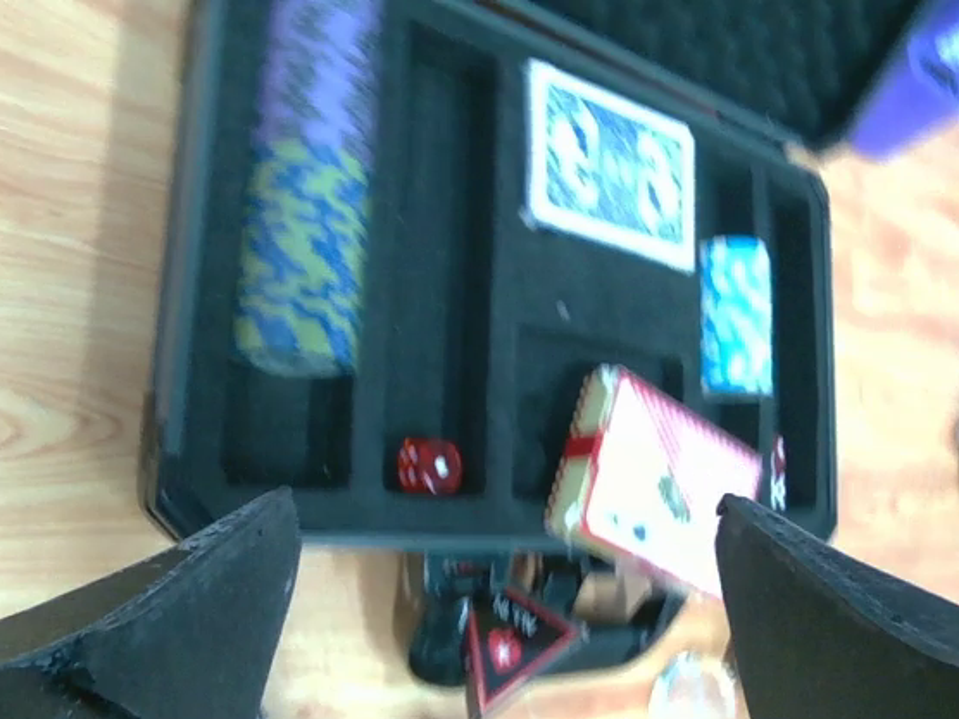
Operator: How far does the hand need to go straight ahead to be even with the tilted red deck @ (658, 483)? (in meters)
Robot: I'd say 0.084 meters.
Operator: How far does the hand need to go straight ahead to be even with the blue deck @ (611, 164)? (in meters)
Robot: I'd say 0.201 meters.
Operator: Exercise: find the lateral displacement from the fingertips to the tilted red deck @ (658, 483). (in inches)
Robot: From here, 2.3 inches to the right.
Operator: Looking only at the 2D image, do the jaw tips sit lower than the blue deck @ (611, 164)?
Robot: Yes.
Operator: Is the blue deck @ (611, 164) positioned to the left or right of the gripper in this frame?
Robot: For the blue deck @ (611, 164), it's right.
